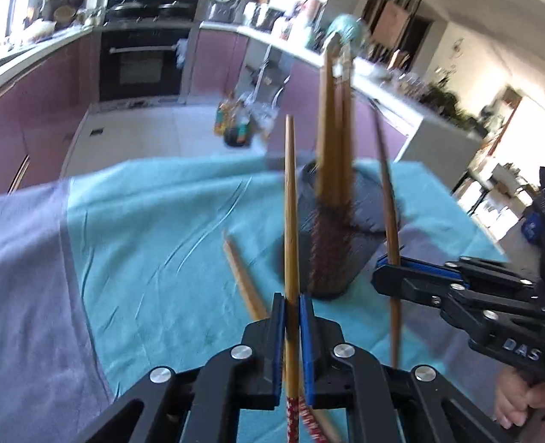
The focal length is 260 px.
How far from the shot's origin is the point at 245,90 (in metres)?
1.870

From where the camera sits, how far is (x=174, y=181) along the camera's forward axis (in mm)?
278

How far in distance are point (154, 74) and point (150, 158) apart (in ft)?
3.065

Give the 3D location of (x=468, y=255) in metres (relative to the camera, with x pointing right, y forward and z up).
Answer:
(0.319, 0.343, -0.052)

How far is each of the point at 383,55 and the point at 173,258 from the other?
162.10 inches

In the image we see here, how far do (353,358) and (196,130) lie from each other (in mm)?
2027

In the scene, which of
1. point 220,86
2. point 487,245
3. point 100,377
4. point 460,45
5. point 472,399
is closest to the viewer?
point 100,377

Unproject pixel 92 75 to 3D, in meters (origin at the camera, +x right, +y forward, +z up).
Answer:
(-1.479, 1.520, 1.190)

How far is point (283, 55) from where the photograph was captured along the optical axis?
4.524 ft

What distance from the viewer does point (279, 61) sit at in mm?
1448

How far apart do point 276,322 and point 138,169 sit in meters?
0.261

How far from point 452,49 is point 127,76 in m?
4.805

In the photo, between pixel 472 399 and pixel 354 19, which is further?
pixel 354 19

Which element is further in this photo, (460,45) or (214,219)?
(460,45)

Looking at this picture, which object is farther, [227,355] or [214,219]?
[214,219]

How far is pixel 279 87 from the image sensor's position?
5.098 feet

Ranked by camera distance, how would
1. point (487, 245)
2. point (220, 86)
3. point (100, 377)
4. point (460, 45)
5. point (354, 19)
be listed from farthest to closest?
point (460, 45)
point (220, 86)
point (354, 19)
point (487, 245)
point (100, 377)

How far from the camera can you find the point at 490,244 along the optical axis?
1.277 ft

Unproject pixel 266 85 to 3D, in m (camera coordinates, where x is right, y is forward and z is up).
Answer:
(-0.053, 1.612, 0.912)

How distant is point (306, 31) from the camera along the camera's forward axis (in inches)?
49.06

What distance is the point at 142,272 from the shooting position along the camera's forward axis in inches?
7.93

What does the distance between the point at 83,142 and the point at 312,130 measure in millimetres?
1567

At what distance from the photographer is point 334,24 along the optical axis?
4.389 ft
